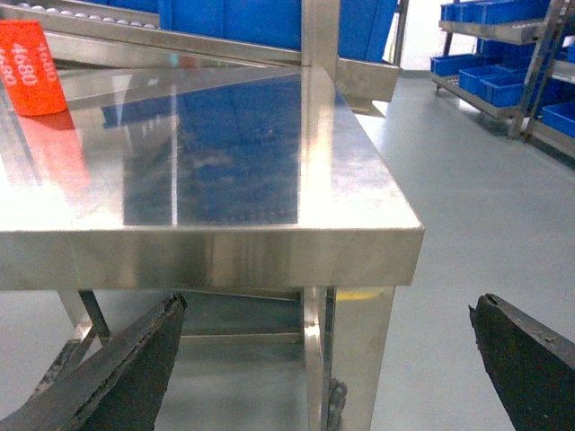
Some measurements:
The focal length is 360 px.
Operator: Is the surface at (328, 44) farther from the camera than the surface at (349, 92), or is it the other way around?
Robot: surface at (349, 92)
Operator: I'd like the distance from the camera to the surface at (168, 303). (Unit: centimetres) Leave out the unit.
Robot: 9.5
Operator: Which is nearest the camera out of the surface at (234, 177) and the surface at (481, 309)?
Robot: surface at (481, 309)
Operator: How far apart, point to point, are the surface at (306, 295) and the surface at (168, 303) in centimetres? Leave out the unit.
Robot: 82.2
Operator: Say the depth of the surface at (306, 295). (Unit: centimetres) Leave out the unit.
Robot: 89.8
Operator: camera to the surface at (490, 369) distance pls
(Unit: centimetres) Leave out the unit.
Robot: 9.3
Operator: Judging from the image, how far is the surface at (328, 44) from the surface at (481, 309) in centimetres? Leave out the unit.
Robot: 64.9
